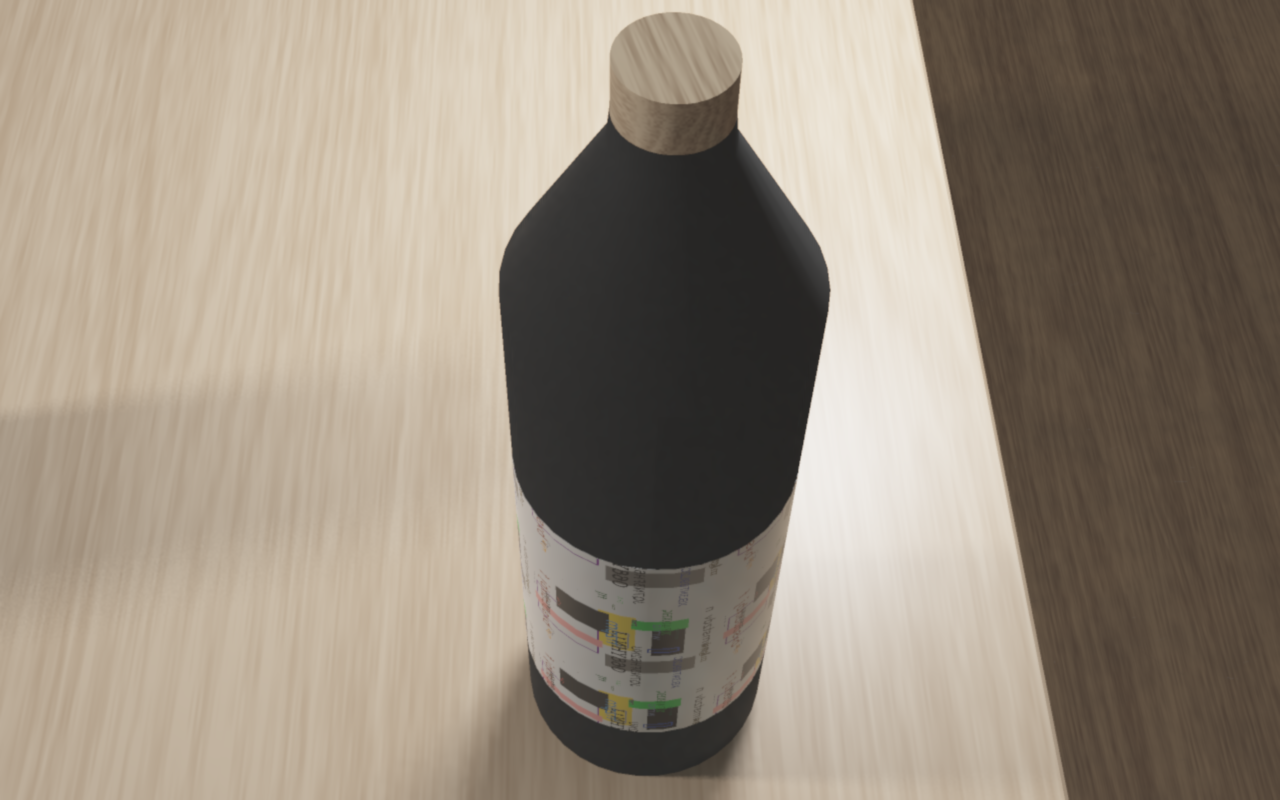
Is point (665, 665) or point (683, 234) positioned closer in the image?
point (683, 234)

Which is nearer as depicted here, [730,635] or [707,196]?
[707,196]

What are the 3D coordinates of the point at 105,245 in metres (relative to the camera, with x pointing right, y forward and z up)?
(-0.245, 0.727, 0.071)

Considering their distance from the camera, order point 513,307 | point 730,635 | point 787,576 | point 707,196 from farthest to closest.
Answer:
point 787,576 > point 730,635 > point 513,307 > point 707,196

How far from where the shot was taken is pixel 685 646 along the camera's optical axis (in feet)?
1.645

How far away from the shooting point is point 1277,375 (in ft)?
5.734

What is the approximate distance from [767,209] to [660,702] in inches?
8.21

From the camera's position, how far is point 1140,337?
177.5 cm

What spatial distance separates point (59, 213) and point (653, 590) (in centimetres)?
40.9

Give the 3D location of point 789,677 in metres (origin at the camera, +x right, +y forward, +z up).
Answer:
(0.057, 0.609, -0.106)

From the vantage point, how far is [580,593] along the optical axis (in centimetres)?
48.3

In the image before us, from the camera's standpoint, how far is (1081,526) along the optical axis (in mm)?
1631

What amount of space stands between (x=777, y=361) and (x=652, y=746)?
0.213 meters

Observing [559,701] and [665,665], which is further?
[559,701]

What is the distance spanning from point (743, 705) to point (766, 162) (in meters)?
0.295

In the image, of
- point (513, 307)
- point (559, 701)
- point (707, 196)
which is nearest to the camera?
point (707, 196)

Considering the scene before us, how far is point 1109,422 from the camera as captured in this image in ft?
5.599

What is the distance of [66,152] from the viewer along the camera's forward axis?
0.760 metres

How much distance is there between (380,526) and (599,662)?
0.162 m

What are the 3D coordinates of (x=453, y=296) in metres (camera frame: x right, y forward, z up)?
(-0.084, 0.714, 0.047)

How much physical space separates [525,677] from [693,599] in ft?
0.495

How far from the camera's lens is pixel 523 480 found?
1.523ft

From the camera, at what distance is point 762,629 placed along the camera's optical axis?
1.761ft
